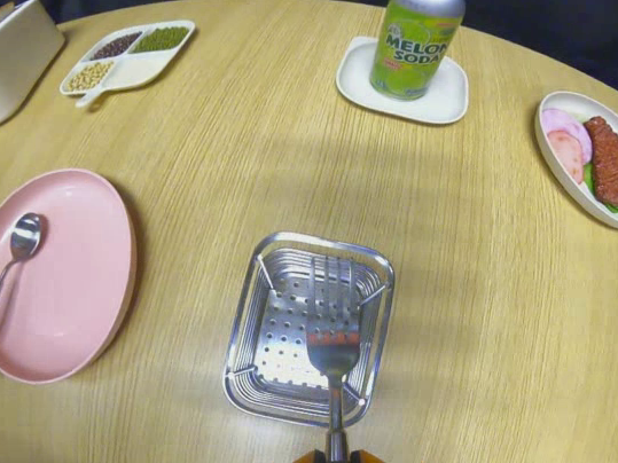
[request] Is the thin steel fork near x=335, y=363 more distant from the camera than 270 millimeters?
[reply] No
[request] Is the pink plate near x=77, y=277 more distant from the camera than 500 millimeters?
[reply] No
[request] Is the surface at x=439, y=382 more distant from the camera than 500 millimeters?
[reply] No
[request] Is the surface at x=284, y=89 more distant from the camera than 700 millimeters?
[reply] No
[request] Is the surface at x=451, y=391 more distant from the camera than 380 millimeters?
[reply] No
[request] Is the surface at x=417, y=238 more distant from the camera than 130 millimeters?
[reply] Yes
